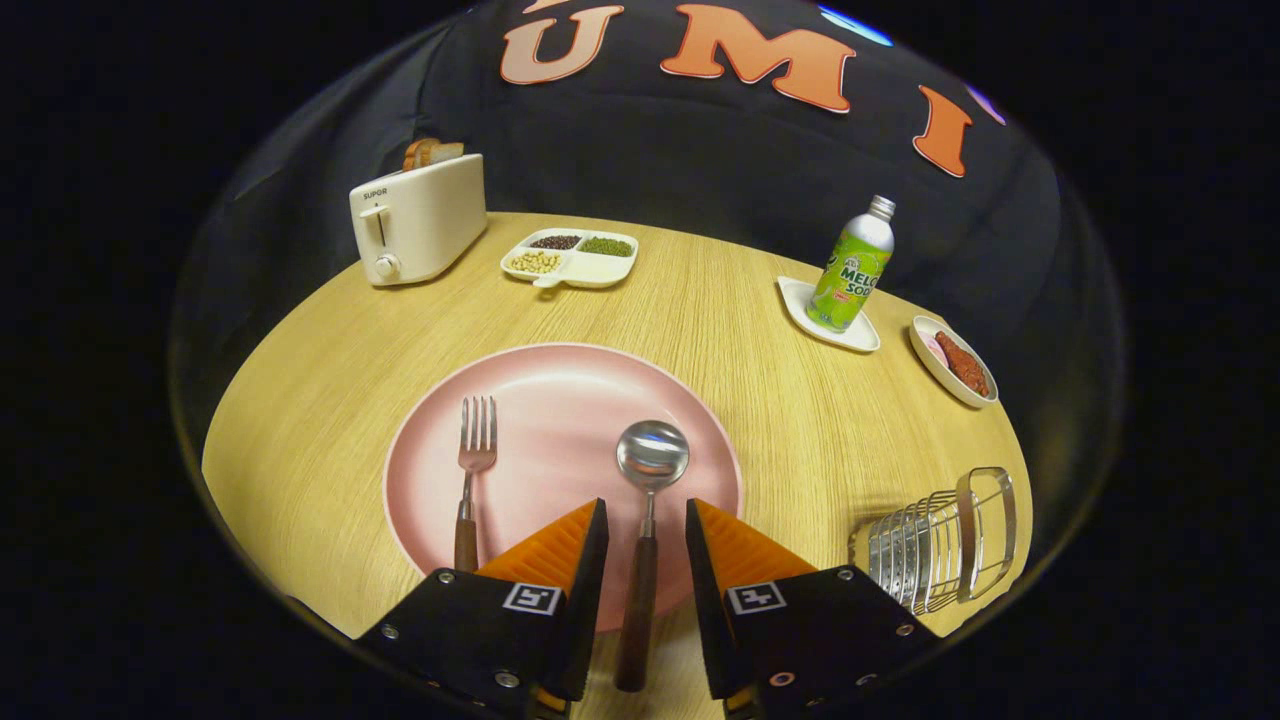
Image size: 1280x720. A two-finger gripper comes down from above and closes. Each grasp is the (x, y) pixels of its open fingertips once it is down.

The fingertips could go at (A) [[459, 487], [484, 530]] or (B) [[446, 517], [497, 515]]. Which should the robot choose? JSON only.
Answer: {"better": "B", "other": "too_narrow"}

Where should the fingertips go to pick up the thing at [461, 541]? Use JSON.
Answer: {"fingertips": [[445, 509], [498, 507]]}

